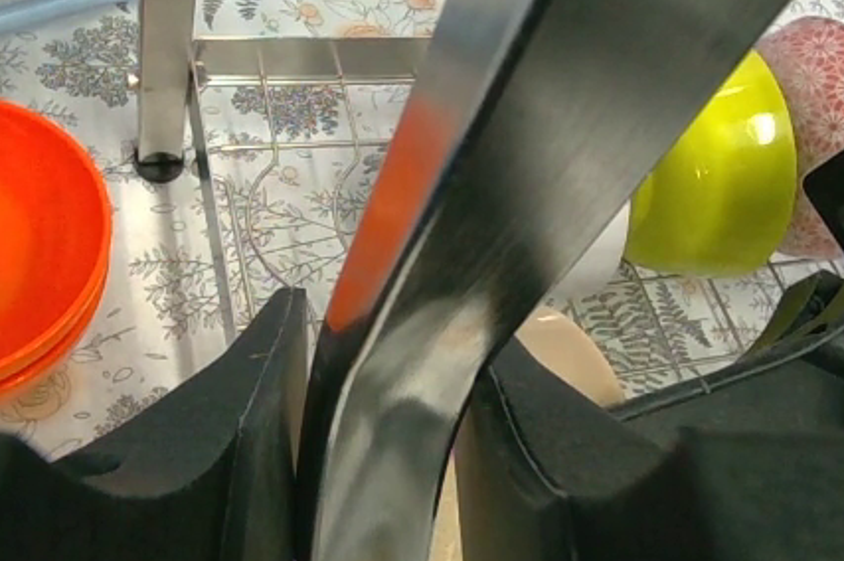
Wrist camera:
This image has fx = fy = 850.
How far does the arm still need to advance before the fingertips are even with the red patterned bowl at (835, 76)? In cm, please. 18.0 cm.
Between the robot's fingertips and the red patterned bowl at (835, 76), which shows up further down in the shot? The robot's fingertips.
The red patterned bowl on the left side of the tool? No.
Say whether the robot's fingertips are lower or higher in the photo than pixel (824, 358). Higher.
